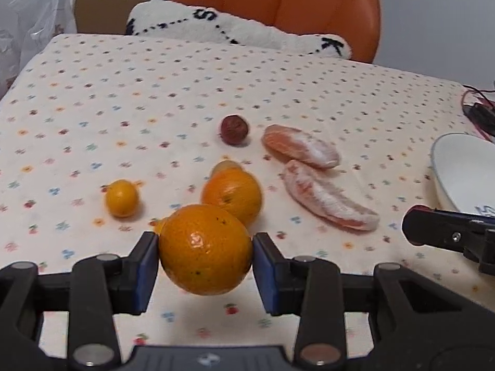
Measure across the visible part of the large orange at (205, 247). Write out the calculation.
True size ≈ 3.5 cm
Endpoints: (205, 204), (205, 294)
Apparent size = 294 - 204 = 90 px
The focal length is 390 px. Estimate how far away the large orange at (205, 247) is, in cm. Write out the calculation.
Depth = focal length * true size / apparent size = 390 * 3.5 / 90 = 15.2 cm
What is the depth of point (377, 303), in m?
0.09
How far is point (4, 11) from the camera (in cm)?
155.3
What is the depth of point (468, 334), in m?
0.06
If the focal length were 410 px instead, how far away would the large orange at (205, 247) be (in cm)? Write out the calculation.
Depth = focal length * true size / apparent size = 410 * 3.5 / 90 = 15.9 cm
